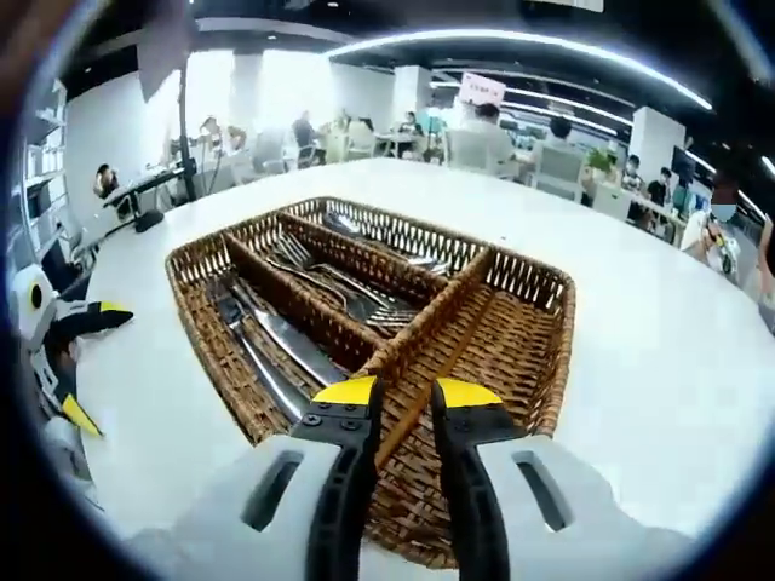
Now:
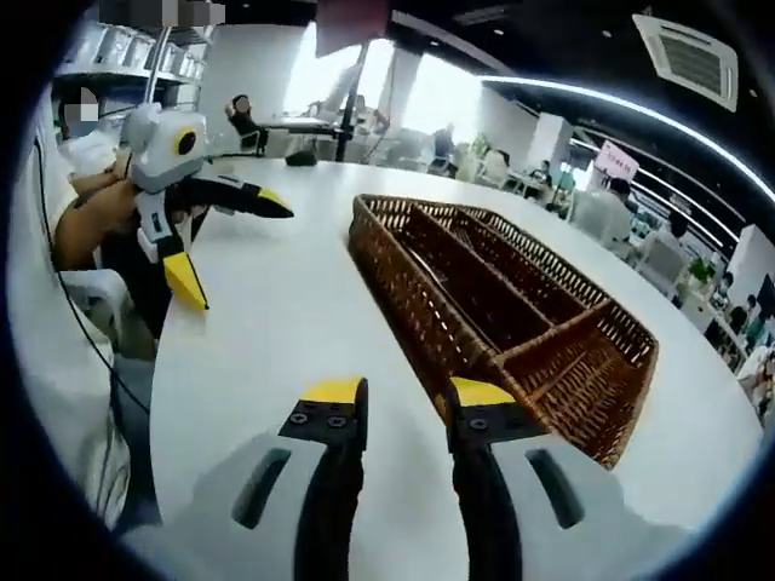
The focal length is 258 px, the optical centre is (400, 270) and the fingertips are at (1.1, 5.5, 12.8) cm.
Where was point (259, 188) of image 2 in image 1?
[99, 302]
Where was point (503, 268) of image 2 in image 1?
[341, 261]
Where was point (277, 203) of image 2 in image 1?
[117, 310]
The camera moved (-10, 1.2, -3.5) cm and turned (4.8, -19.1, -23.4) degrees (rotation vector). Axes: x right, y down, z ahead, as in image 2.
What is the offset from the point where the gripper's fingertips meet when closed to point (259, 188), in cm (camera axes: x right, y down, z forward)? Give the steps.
Match in image 1: (99, 302)
Lens distortion: too large to triangulate
Depth ≈ 24.1 cm
Right of the camera ≈ -15.4 cm
Down from the camera ≈ -9.1 cm
Offset = (right, down, depth) - fingertips = (-15.4, -9.1, 24.1) - (1.1, 5.5, 12.8) = (-16.5, -14.6, 11.3) cm
If I closed now, would that point be between the fingertips? no
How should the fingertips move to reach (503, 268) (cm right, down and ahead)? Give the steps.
Match in image 1: (341, 261)
Lens distortion: too large to triangulate
Depth ≈ 30.8 cm
Right of the camera ≈ 12.9 cm
Down from the camera ≈ -0.3 cm
Offset = (right, down, depth) - fingertips = (12.9, -0.3, 30.8) - (1.1, 5.5, 12.8) = (11.8, -5.8, 18.0) cm
If I closed now, would that point be between the fingertips? no
